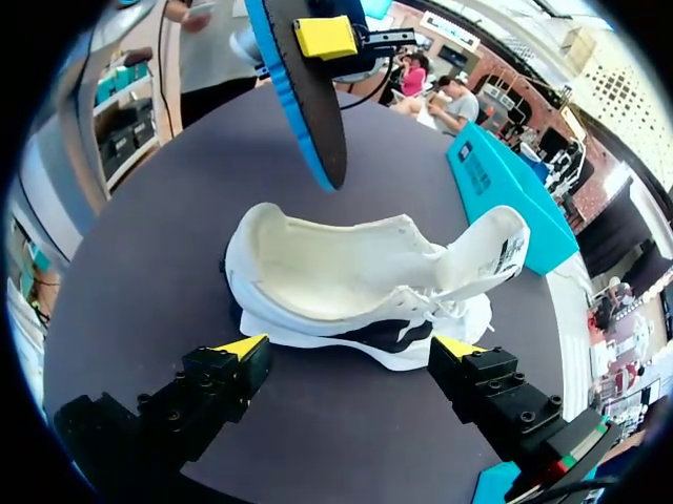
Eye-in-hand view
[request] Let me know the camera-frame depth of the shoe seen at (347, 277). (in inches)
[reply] 7.3 in or so.
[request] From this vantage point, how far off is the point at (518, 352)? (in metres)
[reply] Close to 0.276 m.
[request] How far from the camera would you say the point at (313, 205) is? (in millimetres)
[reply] It's roughly 300 mm from the lens.
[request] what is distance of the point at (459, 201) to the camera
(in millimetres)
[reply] Roughly 445 mm.
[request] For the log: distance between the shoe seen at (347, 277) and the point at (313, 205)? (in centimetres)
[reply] Around 15.4 cm, point to point.
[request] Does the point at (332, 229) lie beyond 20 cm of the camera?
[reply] No.
